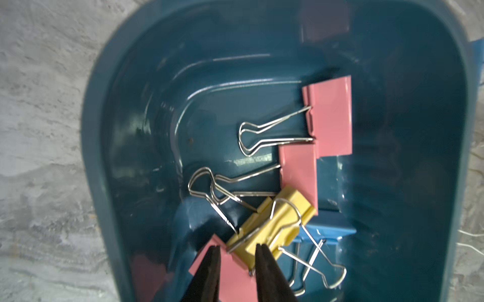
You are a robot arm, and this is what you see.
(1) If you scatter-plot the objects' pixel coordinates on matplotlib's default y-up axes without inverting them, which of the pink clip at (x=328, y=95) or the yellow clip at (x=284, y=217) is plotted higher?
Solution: the yellow clip
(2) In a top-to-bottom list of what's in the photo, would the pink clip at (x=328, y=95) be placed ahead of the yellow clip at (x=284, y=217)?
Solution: yes
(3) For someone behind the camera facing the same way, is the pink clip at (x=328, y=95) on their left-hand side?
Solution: no
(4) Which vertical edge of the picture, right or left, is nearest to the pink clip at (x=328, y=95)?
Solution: right
